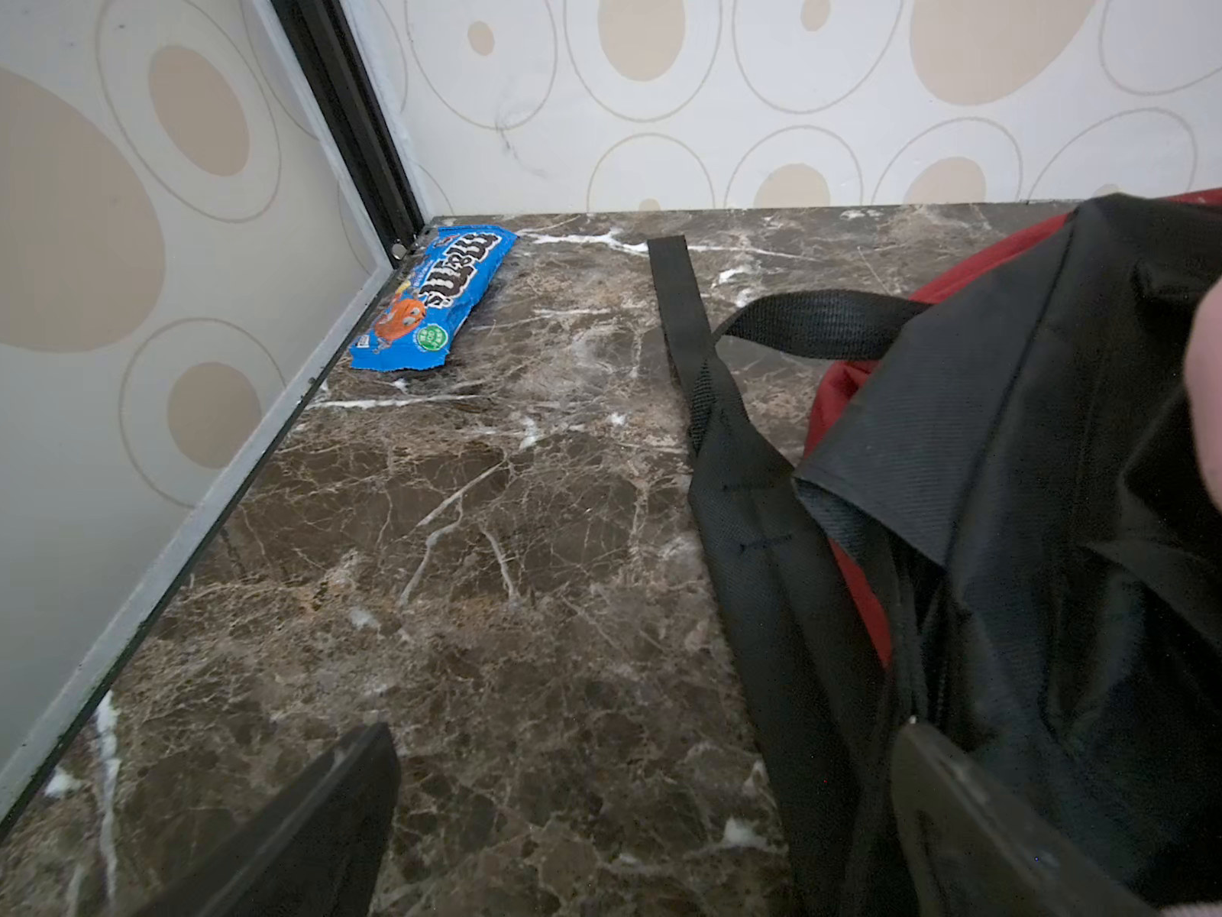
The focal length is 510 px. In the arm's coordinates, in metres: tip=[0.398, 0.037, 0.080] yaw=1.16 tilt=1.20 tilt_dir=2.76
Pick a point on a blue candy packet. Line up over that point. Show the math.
Blue candy packet: pixel (408, 338)
Where the gripper would land: (661, 820)
Offset right in the picture ≈ -0.132 m
Offset up in the picture ≈ 0.208 m
Picture right, in the arm's axes = (cos(yaw), sin(yaw)) = (cos(1.16), sin(1.16)) = (0.399, 0.917)
Picture up, in the arm's axes = (-sin(yaw), cos(yaw)) = (-0.917, 0.399)
Move = offset right · picture right + offset up · picture up = -0.132 · (0.399, 0.917) + 0.208 · (-0.917, 0.399) = (-0.243, -0.038) m
Target = tip + move = (0.398, 0.037) + (-0.243, -0.038) = (0.155, -0.001) m
Distance to move = √((-0.243)² + (-0.038)²) = 0.246 m
Lined up before moving (within 0.02 m)? 0.246 ≥ 0.02, so no
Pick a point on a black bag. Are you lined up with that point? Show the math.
Black bag: pixel (999, 479)
Where the gripper would land: (661, 820)
Offset right in the picture ≈ 0.097 m
Offset up in the picture ≈ 0.063 m
Picture right, in the arm's axes = (cos(yaw), sin(yaw)) = (cos(1.16), sin(1.16)) = (0.399, 0.917)
Picture up, in the arm's axes = (-sin(yaw), cos(yaw)) = (-0.917, 0.399)
Move = offset right · picture right + offset up · picture up = 0.097 · (0.399, 0.917) + 0.063 · (-0.917, 0.399) = (-0.019, 0.114) m
Target = tip + move = (0.398, 0.037) + (-0.019, 0.114) = (0.379, 0.151) m
Distance to move = √((-0.019)² + 0.114²) = 0.116 m
Lined up (within 0.02 m)? 0.116 ≥ 0.02, so no
